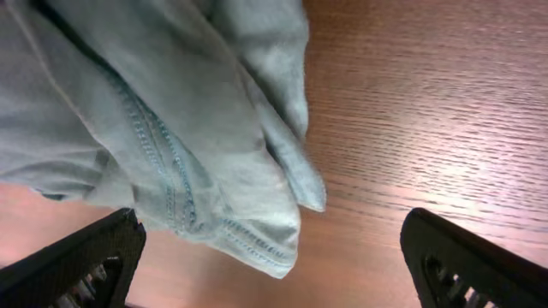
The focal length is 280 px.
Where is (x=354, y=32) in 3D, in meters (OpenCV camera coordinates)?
(0.035, -0.051, 0.116)

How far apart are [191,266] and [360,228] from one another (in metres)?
0.187

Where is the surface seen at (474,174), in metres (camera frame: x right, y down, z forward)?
(0.105, 0.011, 0.142)

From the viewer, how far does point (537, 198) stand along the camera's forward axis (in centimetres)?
14.1

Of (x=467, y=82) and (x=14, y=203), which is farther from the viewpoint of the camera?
(x=14, y=203)

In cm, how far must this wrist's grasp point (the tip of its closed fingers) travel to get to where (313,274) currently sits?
16.1

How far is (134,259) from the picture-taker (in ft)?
0.300

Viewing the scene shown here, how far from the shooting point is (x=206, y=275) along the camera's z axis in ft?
0.954

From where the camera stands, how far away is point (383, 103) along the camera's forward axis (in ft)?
0.432

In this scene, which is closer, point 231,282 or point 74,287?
point 74,287

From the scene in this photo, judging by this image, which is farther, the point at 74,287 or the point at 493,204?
the point at 493,204

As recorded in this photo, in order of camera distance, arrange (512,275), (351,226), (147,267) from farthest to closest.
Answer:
(147,267) > (351,226) > (512,275)

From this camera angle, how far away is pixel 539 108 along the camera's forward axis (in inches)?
4.56

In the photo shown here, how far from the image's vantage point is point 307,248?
21.6cm

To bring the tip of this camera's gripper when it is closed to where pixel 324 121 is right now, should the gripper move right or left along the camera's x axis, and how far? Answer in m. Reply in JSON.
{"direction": "right", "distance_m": 0.028}

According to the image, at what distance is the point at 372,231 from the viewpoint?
0.186m

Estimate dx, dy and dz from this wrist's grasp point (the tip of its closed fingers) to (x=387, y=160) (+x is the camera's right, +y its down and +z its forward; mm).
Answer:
(63, -31, 55)

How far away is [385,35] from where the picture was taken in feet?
0.374

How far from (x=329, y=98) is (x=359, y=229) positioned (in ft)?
0.326

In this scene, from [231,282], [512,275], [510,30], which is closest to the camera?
[512,275]

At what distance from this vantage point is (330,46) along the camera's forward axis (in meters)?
0.122

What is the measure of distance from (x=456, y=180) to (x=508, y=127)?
0.036 meters

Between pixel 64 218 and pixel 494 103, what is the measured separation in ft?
1.238

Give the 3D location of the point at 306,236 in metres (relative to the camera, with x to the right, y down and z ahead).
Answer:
(0.026, 0.063, 0.208)

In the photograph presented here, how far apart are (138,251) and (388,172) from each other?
12.8cm

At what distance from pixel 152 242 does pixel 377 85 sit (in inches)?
10.04

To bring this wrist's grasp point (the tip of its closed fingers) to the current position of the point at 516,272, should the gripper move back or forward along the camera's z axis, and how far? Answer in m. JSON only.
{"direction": "back", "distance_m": 0.038}
